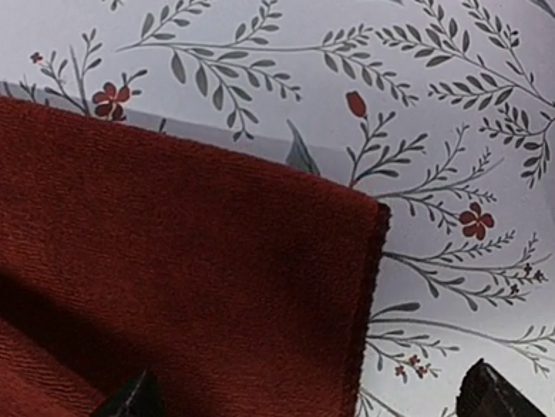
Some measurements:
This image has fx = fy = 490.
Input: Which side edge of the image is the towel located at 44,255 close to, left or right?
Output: left
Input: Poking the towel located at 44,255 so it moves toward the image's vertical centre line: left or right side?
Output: left
